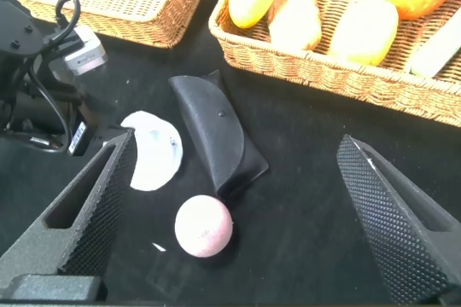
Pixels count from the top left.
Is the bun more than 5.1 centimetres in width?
yes
